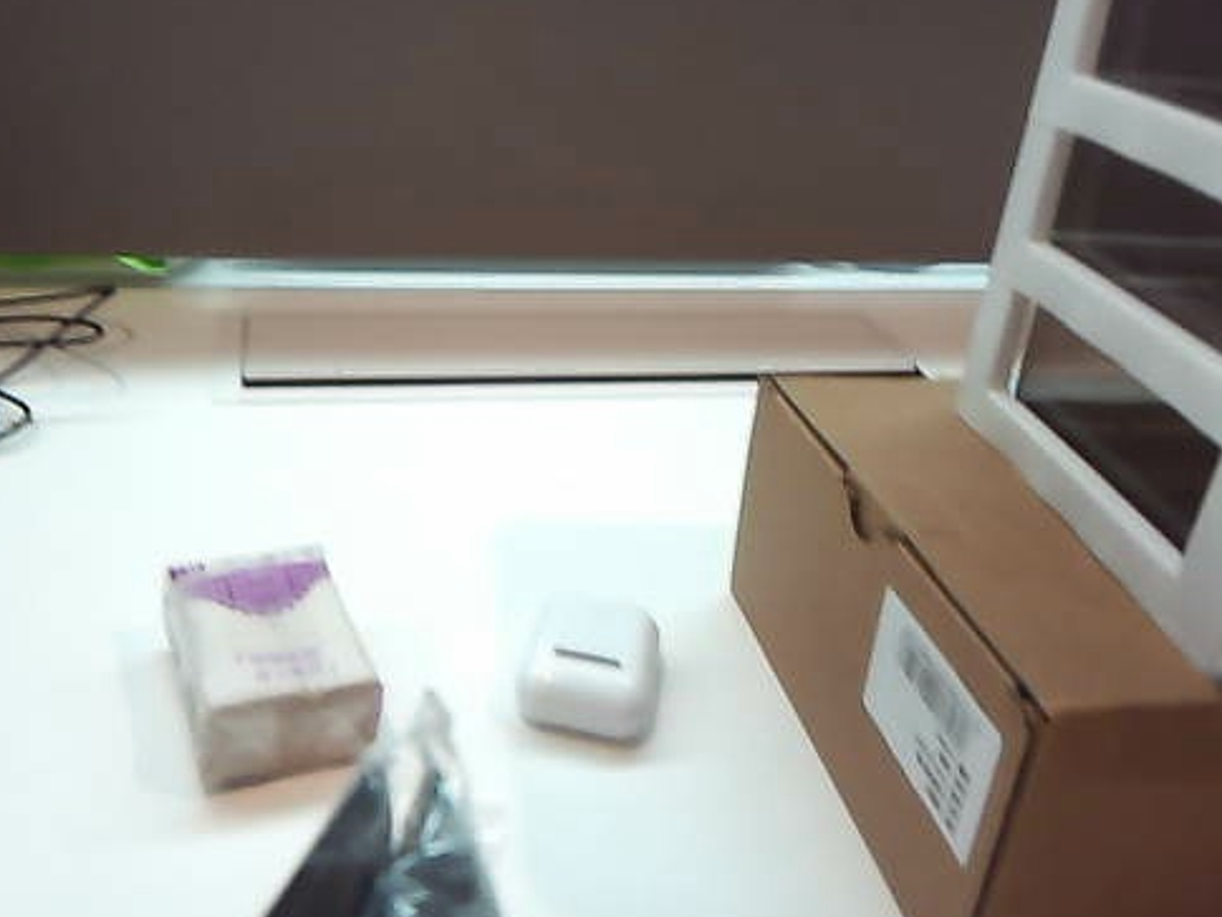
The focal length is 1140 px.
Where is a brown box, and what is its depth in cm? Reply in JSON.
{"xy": [1142, 804], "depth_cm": 26.6}
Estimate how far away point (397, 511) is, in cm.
47.4
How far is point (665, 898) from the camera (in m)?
0.31
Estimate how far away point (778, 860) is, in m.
0.33
